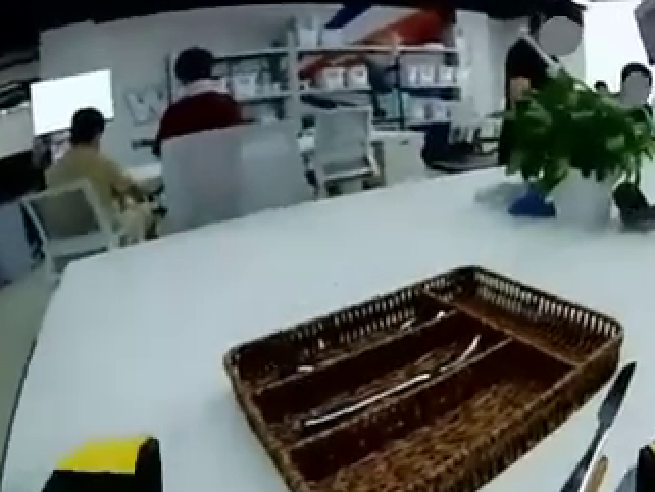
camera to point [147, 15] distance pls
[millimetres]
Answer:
3823 millimetres.
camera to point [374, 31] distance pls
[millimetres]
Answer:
4412 millimetres.
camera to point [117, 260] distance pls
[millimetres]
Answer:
1014 millimetres.
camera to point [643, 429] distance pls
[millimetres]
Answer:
294 millimetres.
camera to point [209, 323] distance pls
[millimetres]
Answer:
641 millimetres.
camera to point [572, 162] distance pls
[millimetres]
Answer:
732 millimetres.
